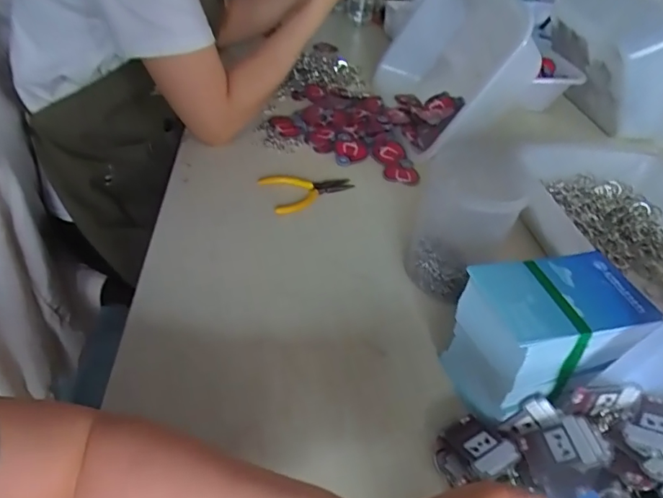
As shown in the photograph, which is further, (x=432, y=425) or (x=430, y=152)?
(x=430, y=152)

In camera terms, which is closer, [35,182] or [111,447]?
[111,447]

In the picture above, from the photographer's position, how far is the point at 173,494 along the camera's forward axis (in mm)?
265

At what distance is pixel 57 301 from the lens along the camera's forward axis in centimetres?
76.2

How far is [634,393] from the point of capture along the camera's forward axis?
1.224 ft

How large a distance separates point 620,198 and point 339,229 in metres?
0.409

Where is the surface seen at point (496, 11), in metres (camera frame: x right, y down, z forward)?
(0.273, -0.393, 0.805)

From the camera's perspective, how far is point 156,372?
0.416 metres

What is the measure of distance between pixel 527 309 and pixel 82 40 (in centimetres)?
60.8

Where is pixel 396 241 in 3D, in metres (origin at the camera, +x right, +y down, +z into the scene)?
(0.077, -0.009, 0.576)

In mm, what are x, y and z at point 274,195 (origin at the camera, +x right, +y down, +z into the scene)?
(-72, -67, 611)

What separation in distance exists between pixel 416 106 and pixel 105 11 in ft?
1.525

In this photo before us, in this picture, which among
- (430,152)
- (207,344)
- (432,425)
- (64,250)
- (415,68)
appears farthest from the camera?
(415,68)

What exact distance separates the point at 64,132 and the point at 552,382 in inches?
26.73

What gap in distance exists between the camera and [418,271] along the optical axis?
525 mm

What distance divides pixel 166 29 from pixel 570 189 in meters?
0.567

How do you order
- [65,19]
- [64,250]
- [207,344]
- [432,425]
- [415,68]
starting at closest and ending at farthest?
[432,425]
[207,344]
[65,19]
[64,250]
[415,68]

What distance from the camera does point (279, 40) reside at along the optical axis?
645 mm

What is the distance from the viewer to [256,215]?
58.0cm

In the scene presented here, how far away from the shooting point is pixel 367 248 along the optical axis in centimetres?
57.3

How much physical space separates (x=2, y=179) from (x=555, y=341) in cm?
68.7

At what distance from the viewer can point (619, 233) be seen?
0.647m

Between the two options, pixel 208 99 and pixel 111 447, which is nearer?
pixel 111 447
